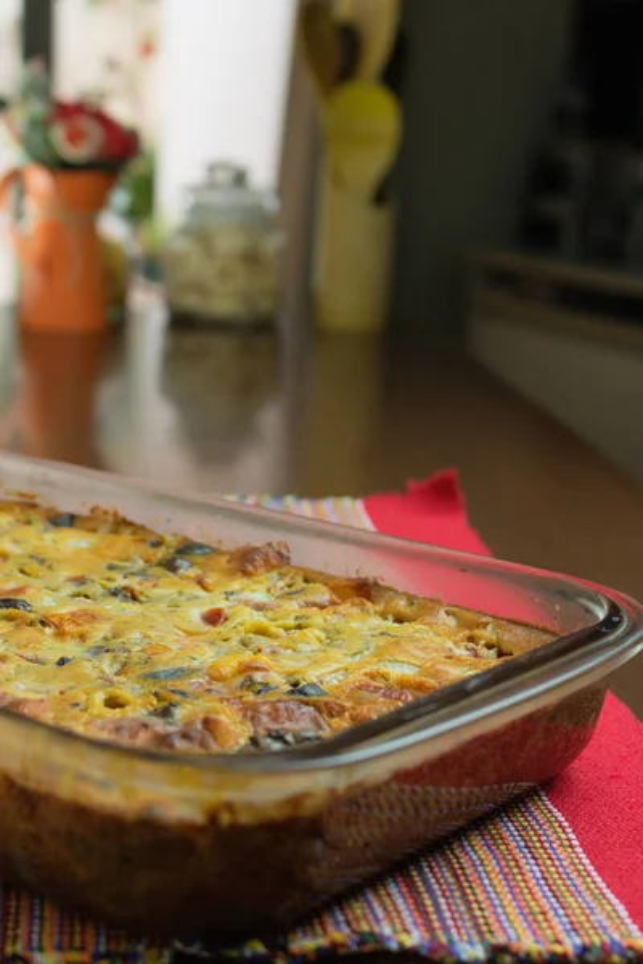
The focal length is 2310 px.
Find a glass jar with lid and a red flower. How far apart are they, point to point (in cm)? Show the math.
Glass jar with lid: pixel (225, 253), depth ≈ 257.4 cm
Red flower: pixel (90, 135), depth ≈ 242.6 cm
Gap across the image ≈ 17.4 cm
Depth gap = 257.4 − 242.6 = 14.8 cm
Total distance = √(gap across the image² + depth gap²) = √(17.4² + 14.8²) = 22.8 cm
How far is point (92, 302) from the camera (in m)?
2.53
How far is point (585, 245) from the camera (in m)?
2.85
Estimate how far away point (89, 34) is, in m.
3.17
